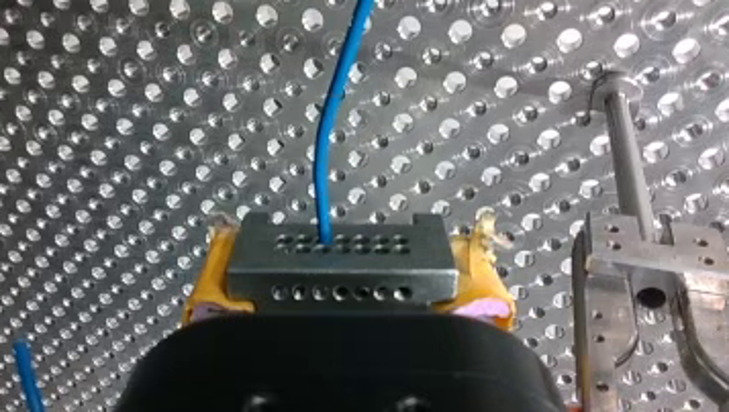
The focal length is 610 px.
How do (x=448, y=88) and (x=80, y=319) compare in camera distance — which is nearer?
(x=448, y=88)

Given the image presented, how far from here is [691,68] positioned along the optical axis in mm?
228

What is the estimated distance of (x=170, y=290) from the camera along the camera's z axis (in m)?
0.357

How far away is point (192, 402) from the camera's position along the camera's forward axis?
0.233 feet

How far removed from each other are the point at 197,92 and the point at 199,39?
0.084 feet

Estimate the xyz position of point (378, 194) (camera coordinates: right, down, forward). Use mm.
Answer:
(7, -5, 288)

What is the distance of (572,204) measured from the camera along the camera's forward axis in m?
0.267

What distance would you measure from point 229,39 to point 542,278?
0.180 metres

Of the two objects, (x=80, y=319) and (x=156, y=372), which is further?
(x=80, y=319)

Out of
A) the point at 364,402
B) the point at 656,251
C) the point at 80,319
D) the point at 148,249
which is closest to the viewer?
the point at 364,402

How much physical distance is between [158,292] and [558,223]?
0.231 m

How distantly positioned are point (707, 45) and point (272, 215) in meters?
0.198

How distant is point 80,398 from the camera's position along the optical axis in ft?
1.449

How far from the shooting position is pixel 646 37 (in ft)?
0.743

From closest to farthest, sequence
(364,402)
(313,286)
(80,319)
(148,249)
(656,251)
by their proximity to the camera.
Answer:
(364,402) < (313,286) < (656,251) < (148,249) < (80,319)

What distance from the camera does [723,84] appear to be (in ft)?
0.749

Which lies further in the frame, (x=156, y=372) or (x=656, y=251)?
(x=656, y=251)

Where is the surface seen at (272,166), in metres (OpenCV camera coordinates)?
(-0.045, -0.019, 0.294)

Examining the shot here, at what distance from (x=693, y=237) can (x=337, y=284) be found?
0.287 feet

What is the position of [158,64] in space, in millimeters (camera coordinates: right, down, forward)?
(-95, -66, 281)

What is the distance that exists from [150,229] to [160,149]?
0.056 m

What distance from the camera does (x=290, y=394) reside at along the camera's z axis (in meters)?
0.073

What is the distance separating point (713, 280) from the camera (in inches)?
5.33
